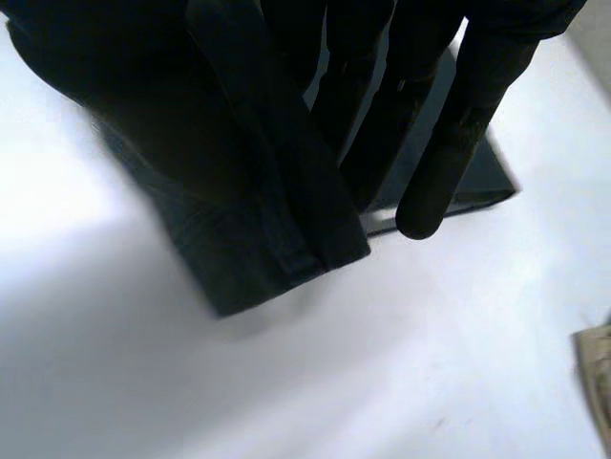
Operator: how far away is the spot at <280, 300> from the camera in this shot
Answer in cm. Format: JSON
Robot: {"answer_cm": 21.6}
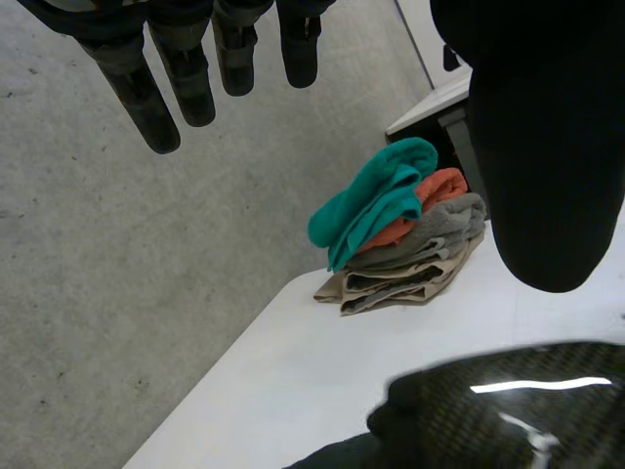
Operator: how far away is the spot at <339, 65> from the camera in this shot
Answer in cm. Format: JSON
Robot: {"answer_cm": 152.2}
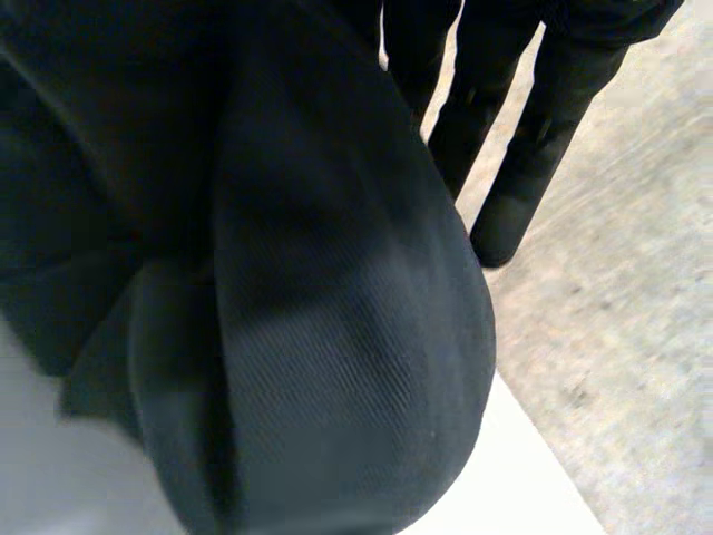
Operator: how far away is the spot at <506, 126> from the camera in this shot
Answer in cm. Format: JSON
Robot: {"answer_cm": 64.7}
